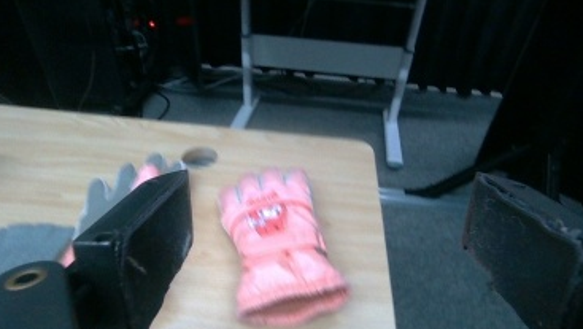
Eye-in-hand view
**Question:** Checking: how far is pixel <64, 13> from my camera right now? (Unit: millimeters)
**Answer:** The depth is 1293 mm.

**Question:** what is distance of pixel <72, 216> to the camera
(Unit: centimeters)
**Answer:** Roughly 38.8 cm from the viewpoint.

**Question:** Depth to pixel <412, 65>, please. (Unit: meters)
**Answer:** About 2.064 m from the camera.

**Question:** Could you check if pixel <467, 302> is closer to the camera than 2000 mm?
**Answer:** yes

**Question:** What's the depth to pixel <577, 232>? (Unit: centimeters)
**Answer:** It's 6.5 cm away.

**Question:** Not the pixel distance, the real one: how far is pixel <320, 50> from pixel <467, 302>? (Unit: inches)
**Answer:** Around 46.0 in.

